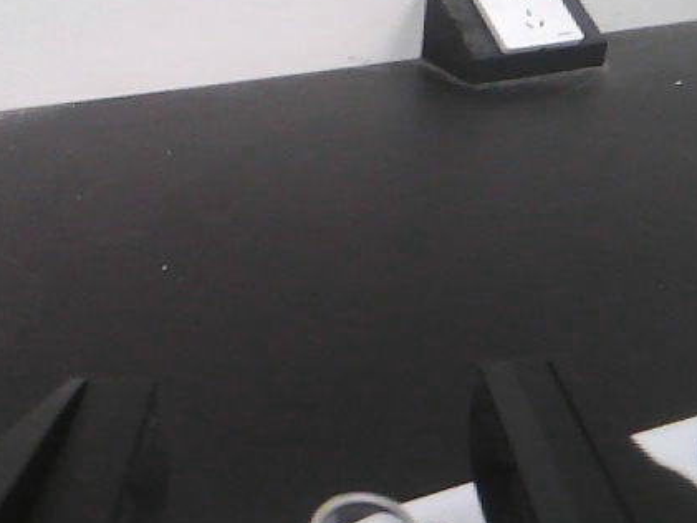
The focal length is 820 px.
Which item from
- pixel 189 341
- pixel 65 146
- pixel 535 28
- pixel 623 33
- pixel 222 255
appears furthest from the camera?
pixel 623 33

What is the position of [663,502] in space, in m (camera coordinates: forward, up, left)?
(0.085, -0.024, -0.031)

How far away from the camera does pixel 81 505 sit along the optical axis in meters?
0.088

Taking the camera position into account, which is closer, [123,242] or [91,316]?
[91,316]

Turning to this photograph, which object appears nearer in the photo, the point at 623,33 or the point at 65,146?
the point at 65,146

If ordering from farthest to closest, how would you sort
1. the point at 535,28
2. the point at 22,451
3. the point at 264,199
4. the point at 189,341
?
1. the point at 535,28
2. the point at 264,199
3. the point at 189,341
4. the point at 22,451

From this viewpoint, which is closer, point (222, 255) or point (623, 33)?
point (222, 255)

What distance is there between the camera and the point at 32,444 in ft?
0.311

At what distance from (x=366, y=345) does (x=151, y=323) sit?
10.8 centimetres

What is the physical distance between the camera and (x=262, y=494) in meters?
0.316

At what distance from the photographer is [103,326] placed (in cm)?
40.2

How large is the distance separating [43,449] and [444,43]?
0.698 m

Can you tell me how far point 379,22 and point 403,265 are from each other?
368 mm

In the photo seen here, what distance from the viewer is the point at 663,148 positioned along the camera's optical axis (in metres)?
0.609

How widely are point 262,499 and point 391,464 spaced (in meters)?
0.054

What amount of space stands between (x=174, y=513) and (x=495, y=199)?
0.307 meters

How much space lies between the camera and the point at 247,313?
0.416 metres

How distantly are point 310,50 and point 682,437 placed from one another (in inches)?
22.95

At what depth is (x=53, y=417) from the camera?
0.102 m

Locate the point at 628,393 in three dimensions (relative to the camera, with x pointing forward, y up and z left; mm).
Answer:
(372, -58, -123)

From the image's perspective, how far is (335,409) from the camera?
35.7cm

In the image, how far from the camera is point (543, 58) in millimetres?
736

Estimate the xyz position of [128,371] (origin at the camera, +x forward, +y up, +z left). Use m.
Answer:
(0.374, -0.050, 0.101)
